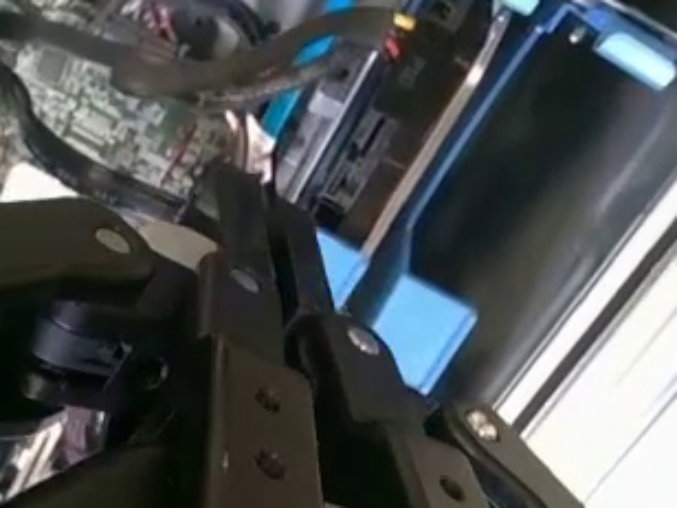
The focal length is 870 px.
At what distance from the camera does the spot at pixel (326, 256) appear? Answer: 0.212 metres.
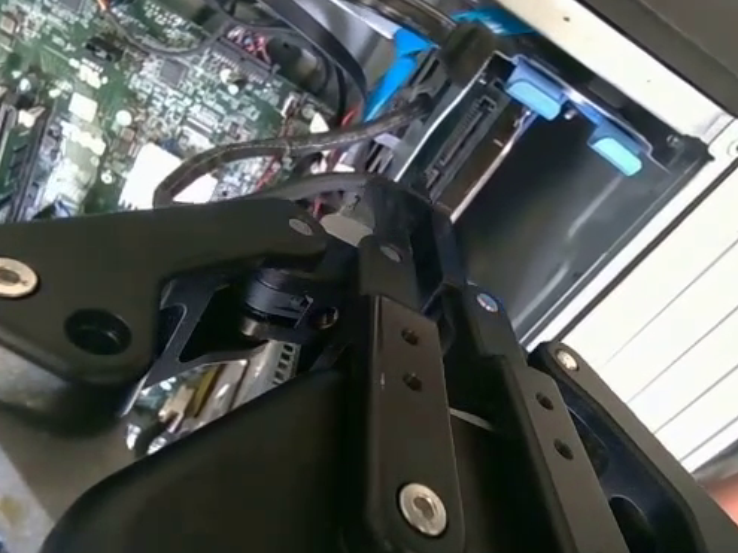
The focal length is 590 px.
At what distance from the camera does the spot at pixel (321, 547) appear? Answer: 0.066 metres.
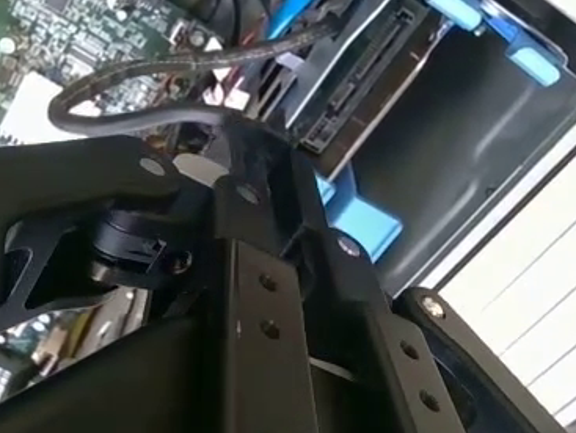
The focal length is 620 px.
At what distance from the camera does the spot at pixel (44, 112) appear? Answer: 0.331 metres.
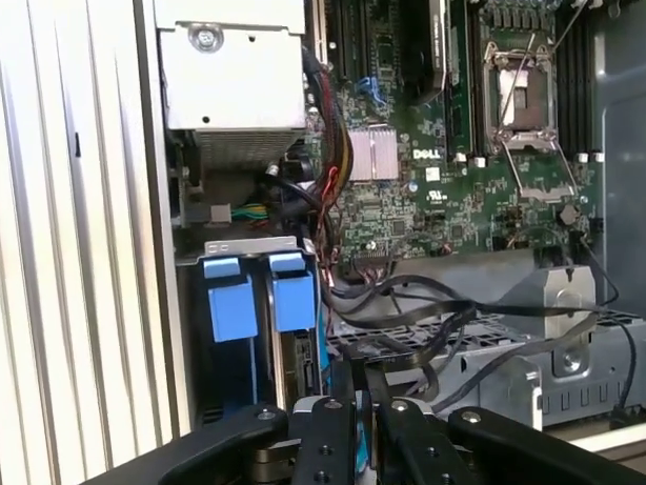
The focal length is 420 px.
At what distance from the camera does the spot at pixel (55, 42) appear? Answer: 0.311 metres.
